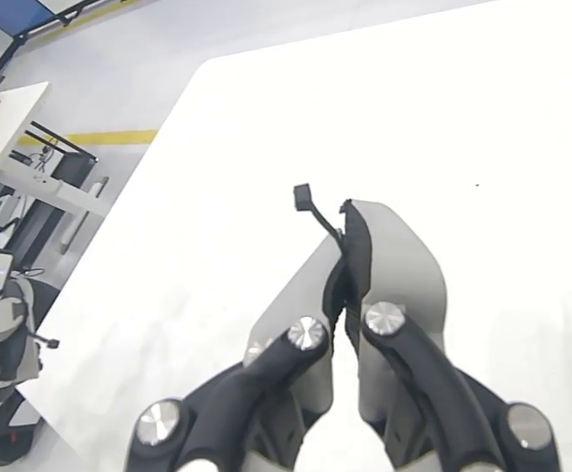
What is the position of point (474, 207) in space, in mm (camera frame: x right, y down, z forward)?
(158, -24, 286)

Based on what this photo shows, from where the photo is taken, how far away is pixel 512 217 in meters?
0.26

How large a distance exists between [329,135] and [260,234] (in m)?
0.14

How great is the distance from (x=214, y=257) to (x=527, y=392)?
35.2cm

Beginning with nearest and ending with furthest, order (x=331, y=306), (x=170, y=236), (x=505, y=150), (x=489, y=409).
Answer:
(x=489, y=409)
(x=331, y=306)
(x=505, y=150)
(x=170, y=236)

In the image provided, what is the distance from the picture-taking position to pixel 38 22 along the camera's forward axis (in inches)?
175.46

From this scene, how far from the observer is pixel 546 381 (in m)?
0.21

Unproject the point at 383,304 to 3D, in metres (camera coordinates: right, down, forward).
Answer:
(0.023, 0.016, 0.085)

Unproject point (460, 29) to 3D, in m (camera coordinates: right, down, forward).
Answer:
(0.190, -0.226, 0.368)

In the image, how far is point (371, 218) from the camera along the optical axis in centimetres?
10.8

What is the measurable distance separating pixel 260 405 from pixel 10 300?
0.24 m

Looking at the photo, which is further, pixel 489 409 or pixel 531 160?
pixel 531 160

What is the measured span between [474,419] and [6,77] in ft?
18.15

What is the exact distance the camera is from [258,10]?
2.17 meters

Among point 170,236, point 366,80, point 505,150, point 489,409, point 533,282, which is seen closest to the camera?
point 489,409

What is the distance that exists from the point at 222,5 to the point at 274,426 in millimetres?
2820

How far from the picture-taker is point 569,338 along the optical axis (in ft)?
0.69

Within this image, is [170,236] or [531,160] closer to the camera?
[531,160]

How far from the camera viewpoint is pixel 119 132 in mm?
2543

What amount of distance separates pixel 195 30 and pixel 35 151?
1.19m

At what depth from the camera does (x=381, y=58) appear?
0.43m

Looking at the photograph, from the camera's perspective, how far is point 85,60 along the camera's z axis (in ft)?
11.31
